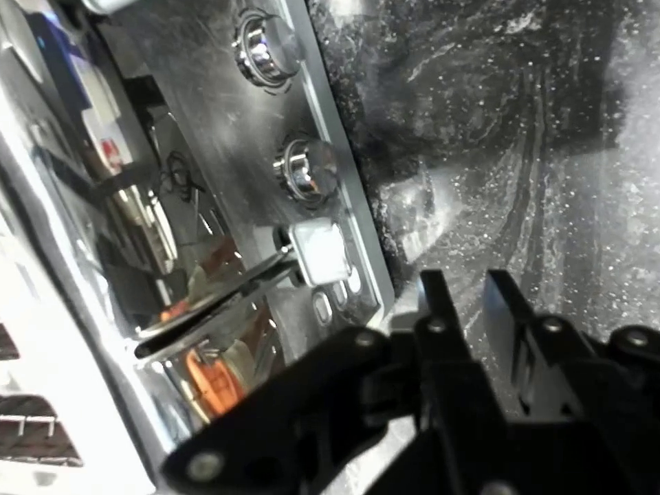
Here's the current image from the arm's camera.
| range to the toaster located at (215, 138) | 22.0 cm |
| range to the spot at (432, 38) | 24.9 cm |
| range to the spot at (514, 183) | 25.8 cm |
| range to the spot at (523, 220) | 26.3 cm |
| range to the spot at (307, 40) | 26.4 cm |
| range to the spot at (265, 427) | 9.2 cm |
